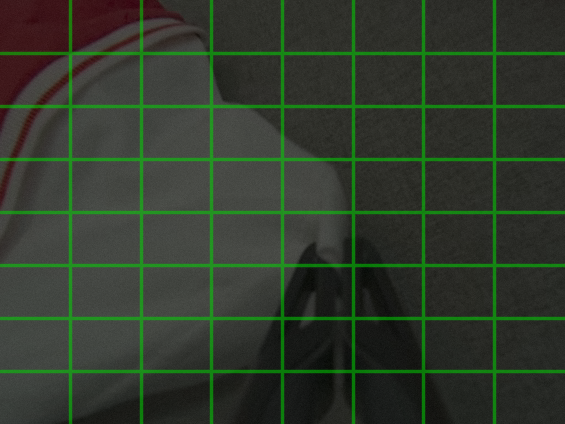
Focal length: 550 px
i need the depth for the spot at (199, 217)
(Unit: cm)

Depth: 13.0 cm.

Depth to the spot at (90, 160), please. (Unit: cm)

Roughly 15.3 cm.

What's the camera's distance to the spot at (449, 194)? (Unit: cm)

About 13.1 cm.

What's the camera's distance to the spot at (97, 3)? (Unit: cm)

It's roughly 18.8 cm from the lens.

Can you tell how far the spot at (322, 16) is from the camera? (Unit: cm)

Looks like 18.4 cm.

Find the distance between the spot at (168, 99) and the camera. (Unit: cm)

About 16.0 cm from the camera.

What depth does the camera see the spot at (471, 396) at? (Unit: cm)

Estimated at 10.9 cm.

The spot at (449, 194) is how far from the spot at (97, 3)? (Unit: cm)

Roughly 13.5 cm.

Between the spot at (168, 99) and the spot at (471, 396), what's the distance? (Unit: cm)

Roughly 11.2 cm in a straight line.

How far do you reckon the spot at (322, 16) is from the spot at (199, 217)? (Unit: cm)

Around 9.3 cm.

